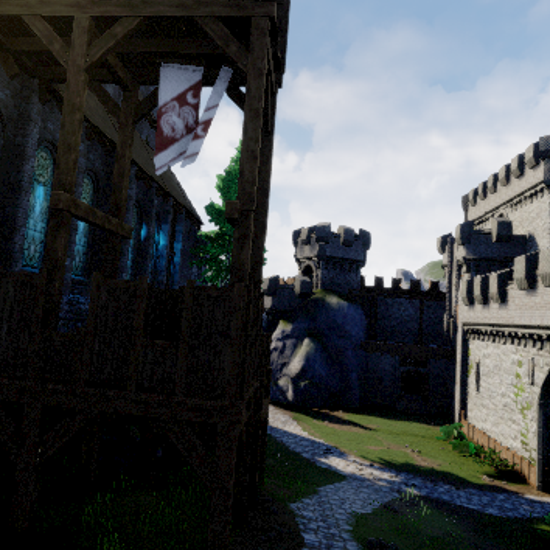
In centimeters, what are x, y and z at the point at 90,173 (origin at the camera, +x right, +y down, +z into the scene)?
(-685, -380, 1786)

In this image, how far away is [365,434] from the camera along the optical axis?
36208mm

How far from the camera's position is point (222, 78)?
483 inches

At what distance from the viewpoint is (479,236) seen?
152 ft

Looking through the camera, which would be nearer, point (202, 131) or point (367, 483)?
point (202, 131)

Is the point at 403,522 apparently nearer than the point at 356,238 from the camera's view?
Yes

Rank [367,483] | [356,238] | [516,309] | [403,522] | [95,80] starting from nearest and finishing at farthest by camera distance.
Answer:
[95,80] → [403,522] → [367,483] → [516,309] → [356,238]

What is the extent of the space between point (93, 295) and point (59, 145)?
3.23 meters

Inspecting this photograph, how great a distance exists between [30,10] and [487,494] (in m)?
27.3

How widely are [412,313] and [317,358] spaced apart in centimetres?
1472

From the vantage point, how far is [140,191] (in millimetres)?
23325

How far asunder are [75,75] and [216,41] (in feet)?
10.0

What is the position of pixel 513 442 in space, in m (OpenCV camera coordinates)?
(13.95, 9.75, 30.69)

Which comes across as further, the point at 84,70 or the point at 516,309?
the point at 516,309

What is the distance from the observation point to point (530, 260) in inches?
1093

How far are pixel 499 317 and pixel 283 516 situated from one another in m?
23.4

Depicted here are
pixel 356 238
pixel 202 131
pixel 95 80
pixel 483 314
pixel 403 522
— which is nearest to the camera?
pixel 202 131

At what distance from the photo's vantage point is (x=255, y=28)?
32.3 feet

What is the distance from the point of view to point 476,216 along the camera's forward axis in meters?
57.2

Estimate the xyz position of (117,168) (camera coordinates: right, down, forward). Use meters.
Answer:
(-4.21, -2.85, 12.84)

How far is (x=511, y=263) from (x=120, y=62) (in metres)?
41.5

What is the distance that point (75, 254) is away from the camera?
17356 mm

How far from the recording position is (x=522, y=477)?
28.8 metres
